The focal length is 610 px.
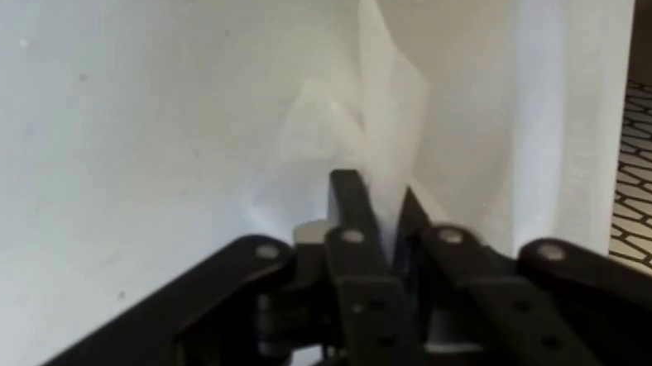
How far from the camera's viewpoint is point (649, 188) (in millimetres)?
692

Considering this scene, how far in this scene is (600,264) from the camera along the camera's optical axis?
0.409ft

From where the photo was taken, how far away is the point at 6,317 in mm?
129

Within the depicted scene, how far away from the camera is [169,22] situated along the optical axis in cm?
12.9

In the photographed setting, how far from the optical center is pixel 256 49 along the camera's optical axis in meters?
0.15

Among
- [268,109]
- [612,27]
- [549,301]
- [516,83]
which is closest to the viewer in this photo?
[549,301]

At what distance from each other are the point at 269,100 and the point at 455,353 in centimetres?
8.1

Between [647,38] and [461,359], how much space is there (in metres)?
1.01

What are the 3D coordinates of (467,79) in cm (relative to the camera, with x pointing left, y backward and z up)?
(-4.8, -21.5, 3.6)

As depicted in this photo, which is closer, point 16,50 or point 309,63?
point 16,50

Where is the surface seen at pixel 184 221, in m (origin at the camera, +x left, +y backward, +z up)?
(0.036, -0.152, -0.010)

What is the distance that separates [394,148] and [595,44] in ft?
0.46

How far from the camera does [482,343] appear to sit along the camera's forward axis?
0.10 metres

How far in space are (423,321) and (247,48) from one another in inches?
2.94

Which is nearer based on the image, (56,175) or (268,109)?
(56,175)

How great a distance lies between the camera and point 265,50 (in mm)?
149

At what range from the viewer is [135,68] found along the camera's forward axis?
12.8 cm
